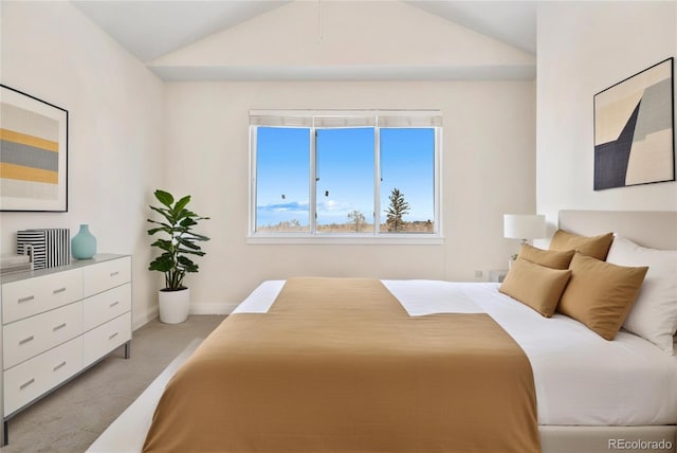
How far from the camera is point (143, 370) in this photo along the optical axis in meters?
2.77

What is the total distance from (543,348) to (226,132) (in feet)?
12.6

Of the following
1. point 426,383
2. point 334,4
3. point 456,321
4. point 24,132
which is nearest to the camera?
point 426,383

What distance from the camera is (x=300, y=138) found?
4.50 m

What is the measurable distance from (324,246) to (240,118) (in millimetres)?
1746

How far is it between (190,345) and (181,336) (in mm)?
340

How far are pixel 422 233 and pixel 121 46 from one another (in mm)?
3627

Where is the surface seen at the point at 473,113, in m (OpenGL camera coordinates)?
(1.53, 1.28, -4.33)

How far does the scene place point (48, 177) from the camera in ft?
8.65

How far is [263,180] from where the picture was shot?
4527 millimetres

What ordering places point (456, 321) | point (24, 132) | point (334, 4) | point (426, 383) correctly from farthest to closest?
point (334, 4) > point (24, 132) > point (456, 321) > point (426, 383)

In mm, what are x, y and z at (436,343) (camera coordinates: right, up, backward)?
(411, -491, -1606)

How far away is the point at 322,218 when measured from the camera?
4516 millimetres

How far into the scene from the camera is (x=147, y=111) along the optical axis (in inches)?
159

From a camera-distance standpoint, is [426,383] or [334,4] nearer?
[426,383]

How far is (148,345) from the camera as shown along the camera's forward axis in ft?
10.8

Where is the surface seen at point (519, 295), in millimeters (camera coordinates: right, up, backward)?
(1105, -422, -2328)

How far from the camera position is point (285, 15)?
12.9ft

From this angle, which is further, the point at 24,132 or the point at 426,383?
the point at 24,132

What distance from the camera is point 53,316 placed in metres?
2.21

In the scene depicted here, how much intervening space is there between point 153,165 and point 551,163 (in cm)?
392

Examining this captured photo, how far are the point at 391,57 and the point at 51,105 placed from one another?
9.73 feet

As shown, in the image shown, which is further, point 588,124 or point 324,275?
point 324,275
